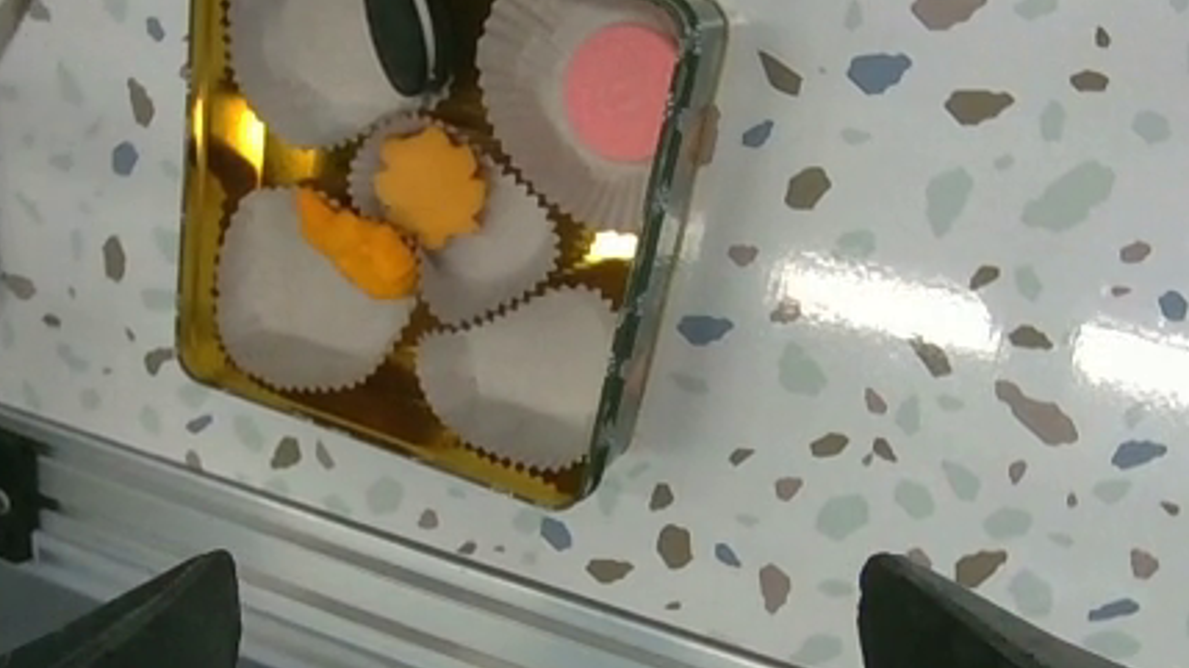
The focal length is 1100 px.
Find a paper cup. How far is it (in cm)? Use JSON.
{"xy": [297, 328], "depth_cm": 43.5}
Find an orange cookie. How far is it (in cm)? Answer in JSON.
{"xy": [364, 250], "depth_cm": 38.5}
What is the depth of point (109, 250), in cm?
47.7
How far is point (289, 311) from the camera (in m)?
0.434
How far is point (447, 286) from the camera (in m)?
0.395
